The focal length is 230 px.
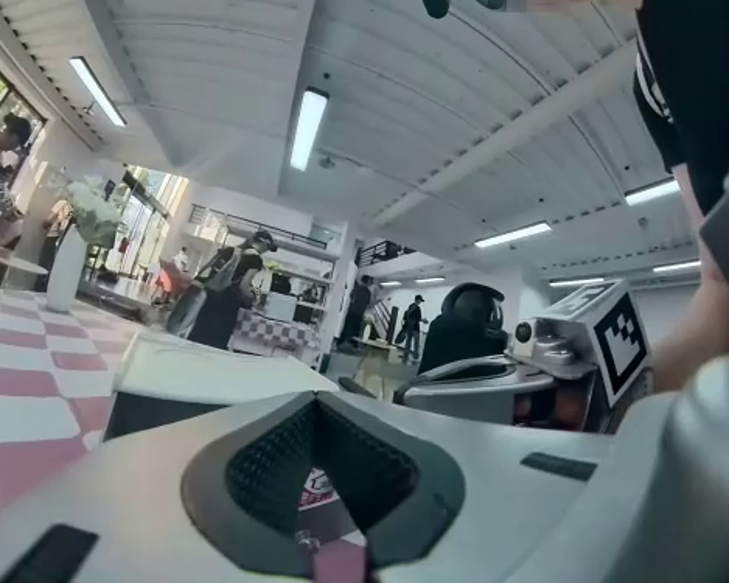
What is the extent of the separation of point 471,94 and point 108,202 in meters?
6.139

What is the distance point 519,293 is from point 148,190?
7965 millimetres

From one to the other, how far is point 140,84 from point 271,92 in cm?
174.6

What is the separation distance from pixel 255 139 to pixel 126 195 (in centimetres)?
347.5

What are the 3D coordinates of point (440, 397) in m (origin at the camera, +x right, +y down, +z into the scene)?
(0.051, 0.070, 0.150)

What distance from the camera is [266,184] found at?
3.557 meters

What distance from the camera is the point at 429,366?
0.854m

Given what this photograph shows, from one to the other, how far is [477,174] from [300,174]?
249.5 centimetres

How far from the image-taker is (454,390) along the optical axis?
150 millimetres

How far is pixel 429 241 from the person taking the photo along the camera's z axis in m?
4.804

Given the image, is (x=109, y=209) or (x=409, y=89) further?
(x=109, y=209)

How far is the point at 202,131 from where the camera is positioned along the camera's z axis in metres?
2.262

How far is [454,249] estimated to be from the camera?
4970 millimetres

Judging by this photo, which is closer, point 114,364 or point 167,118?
point 114,364

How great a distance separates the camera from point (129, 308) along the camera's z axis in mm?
2575

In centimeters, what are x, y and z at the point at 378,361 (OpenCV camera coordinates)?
(22.8, 107.4, 359.5)

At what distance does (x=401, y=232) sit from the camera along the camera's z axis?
14.997 ft

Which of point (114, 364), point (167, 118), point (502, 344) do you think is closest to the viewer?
point (114, 364)

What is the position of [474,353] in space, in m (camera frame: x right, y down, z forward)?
(0.424, 0.239, 0.878)

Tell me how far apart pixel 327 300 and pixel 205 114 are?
3293 millimetres

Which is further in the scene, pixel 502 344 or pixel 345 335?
pixel 345 335

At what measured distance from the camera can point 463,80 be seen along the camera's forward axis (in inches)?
57.31

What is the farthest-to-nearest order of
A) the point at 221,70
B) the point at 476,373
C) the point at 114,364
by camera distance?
the point at 221,70 → the point at 114,364 → the point at 476,373
